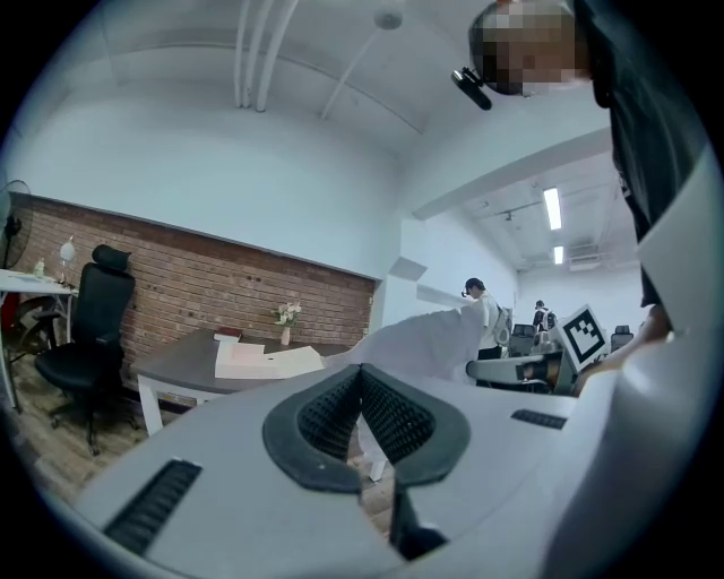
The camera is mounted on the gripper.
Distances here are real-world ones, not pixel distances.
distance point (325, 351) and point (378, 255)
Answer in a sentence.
The distance of point (325, 351) from point (378, 255) is about 1.00 meters.
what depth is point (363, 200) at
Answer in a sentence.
Point (363, 200) has a depth from the camera of 1.61 meters.
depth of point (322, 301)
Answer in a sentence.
The camera sees point (322, 301) at a depth of 1.47 meters.
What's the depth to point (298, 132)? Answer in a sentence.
Relative to the camera, point (298, 132) sits at a depth of 1.28 meters.
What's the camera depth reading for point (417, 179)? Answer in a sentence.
By my estimate, point (417, 179) is 1.59 meters from the camera.
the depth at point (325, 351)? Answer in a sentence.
From the lens, point (325, 351) is about 1.21 meters away.
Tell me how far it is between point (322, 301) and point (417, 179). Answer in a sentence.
distance from point (322, 301) to point (417, 179) is roughly 1.58 meters
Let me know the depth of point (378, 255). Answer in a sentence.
The image puts point (378, 255) at a depth of 1.65 meters.
